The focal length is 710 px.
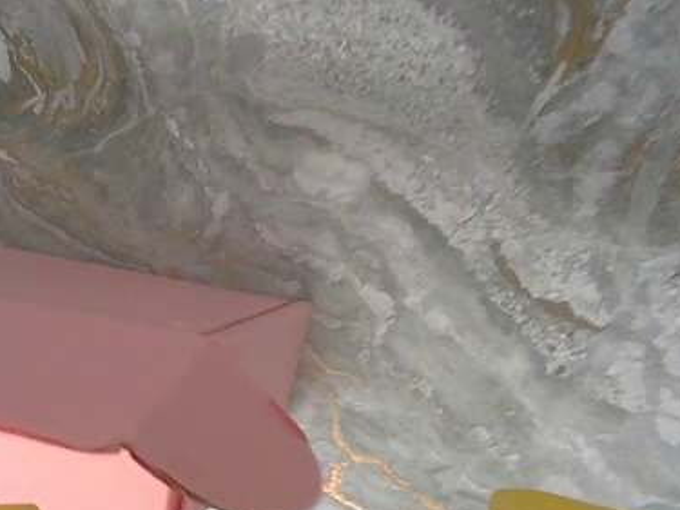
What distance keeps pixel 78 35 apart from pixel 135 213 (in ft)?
0.217

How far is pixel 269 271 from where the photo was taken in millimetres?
232

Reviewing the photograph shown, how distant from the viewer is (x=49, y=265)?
216 millimetres

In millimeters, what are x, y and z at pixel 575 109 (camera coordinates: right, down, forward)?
(69, -43, 219)

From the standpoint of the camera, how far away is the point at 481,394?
22.4 centimetres

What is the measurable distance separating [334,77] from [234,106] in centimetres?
3.4

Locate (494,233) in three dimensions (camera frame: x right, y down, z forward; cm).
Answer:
(4.6, -0.7, 22.3)

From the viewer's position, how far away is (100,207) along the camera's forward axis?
23.9 centimetres

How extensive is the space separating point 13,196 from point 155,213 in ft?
0.181

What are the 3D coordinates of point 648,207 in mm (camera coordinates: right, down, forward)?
(89, -14, 217)

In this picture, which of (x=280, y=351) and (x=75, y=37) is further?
(x=75, y=37)

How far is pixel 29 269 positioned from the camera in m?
0.199

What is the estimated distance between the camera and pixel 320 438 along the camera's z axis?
231mm

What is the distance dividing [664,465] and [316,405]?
4.08 inches

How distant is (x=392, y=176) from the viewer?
226 mm

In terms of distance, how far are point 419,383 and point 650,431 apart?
6.7cm

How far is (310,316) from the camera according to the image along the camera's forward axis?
22.8 cm

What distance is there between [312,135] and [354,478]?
0.364 feet

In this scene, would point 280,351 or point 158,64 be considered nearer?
point 280,351

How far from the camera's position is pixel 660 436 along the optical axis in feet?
0.713

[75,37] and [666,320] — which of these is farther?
[75,37]

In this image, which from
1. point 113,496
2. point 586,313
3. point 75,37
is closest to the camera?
point 113,496

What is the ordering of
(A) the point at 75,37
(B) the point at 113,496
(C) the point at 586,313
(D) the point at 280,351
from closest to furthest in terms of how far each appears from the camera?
(B) the point at 113,496, (D) the point at 280,351, (C) the point at 586,313, (A) the point at 75,37
